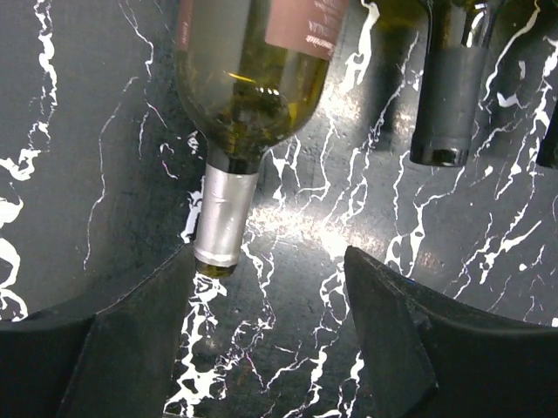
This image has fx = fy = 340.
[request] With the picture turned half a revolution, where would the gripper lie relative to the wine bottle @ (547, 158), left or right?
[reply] right
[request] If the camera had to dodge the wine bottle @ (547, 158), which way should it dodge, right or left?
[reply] left
